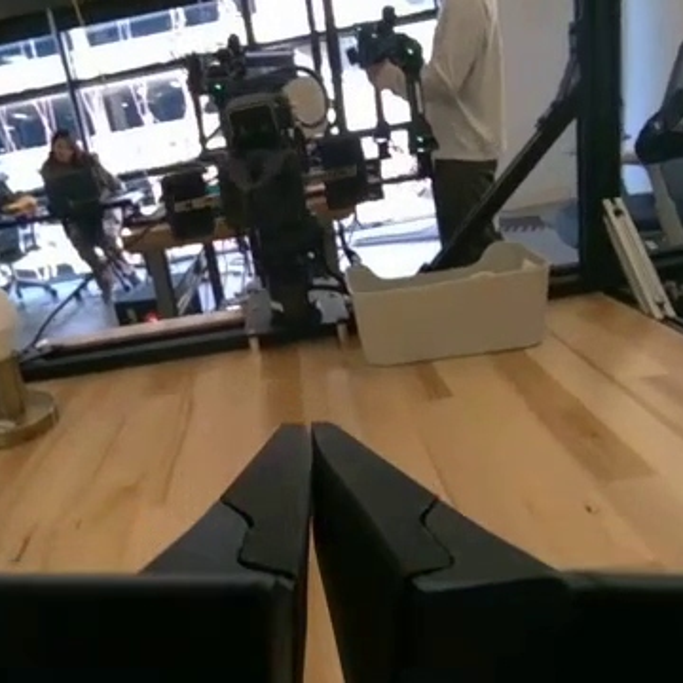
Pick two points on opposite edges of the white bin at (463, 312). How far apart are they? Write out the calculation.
Actual size: about 18.2 cm
Edge pixels: (358, 317), (548, 290)
Apparent size = sqrt((548 - 358)^2 + (317 - 290)^2) = 192 px
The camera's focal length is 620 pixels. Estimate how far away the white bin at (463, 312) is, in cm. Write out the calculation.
Distance = focal length * actual size / apparent size = 620 * 18.2 / 192 = 58.8 cm
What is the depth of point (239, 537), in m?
0.065
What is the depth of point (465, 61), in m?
2.031
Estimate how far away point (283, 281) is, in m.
0.741
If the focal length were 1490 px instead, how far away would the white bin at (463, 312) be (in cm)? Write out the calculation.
Distance = focal length * actual size / apparent size = 1490 * 18.2 / 192 = 141.2 cm
